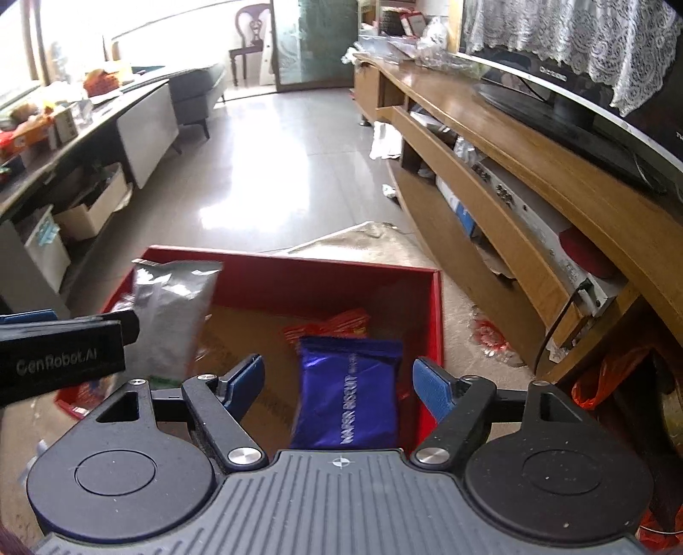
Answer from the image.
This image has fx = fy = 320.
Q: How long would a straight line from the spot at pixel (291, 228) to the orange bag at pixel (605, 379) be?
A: 79.1 centimeters
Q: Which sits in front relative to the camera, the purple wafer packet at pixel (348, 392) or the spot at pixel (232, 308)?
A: the purple wafer packet at pixel (348, 392)
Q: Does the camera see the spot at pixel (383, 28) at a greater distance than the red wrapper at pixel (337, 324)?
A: yes
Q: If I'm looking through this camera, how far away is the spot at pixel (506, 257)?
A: 37.2 centimeters
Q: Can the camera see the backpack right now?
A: no
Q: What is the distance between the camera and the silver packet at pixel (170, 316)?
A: 18.4 centimeters
